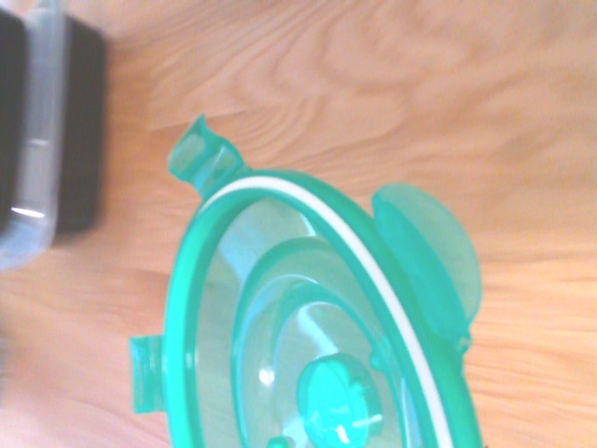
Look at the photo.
Looking at pixel column 30, row 94 and pixel column 286, row 109, the camera sits closer to pixel column 286, row 109.
Comparing pixel column 75, row 371 with pixel column 529, row 432, the nearer to the camera is pixel column 529, row 432.
The range from the camera to pixel column 396, row 20 is 241mm.
